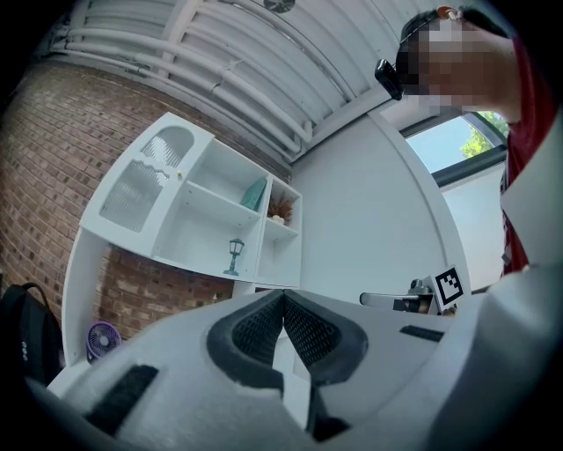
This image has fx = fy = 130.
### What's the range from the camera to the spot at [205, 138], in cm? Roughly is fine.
55 cm

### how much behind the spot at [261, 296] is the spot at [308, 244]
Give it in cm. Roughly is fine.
94 cm

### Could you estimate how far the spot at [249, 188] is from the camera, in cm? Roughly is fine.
83 cm

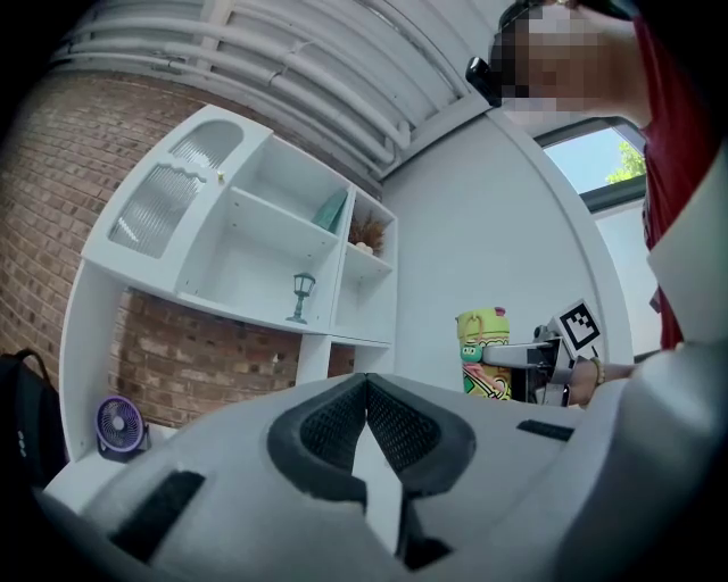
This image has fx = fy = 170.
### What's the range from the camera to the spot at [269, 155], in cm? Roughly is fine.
55 cm

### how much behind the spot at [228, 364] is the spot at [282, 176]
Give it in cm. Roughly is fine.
13 cm

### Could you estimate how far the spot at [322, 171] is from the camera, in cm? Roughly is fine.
64 cm

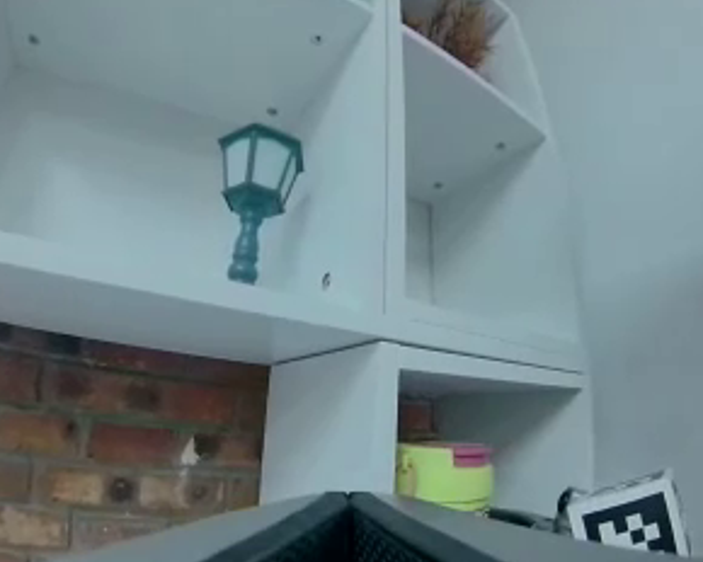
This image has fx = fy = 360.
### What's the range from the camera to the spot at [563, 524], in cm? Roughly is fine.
21 cm

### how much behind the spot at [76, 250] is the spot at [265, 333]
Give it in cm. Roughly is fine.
9 cm

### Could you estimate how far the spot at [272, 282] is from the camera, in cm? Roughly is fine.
38 cm

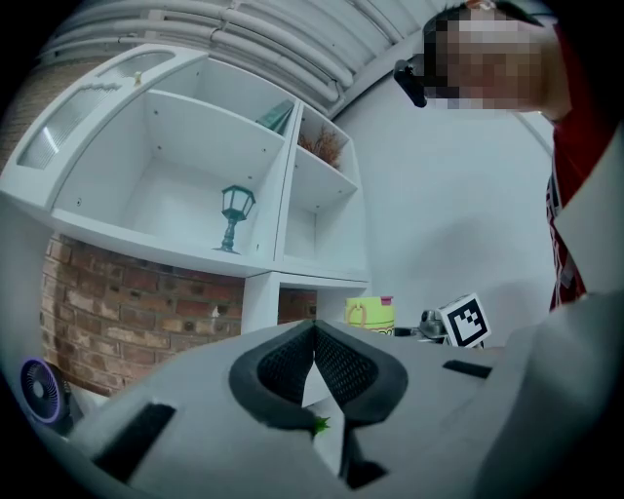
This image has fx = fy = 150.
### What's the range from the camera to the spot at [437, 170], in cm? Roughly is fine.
45 cm

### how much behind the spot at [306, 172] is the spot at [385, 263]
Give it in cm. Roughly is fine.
14 cm

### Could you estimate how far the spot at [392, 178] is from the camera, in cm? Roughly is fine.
61 cm

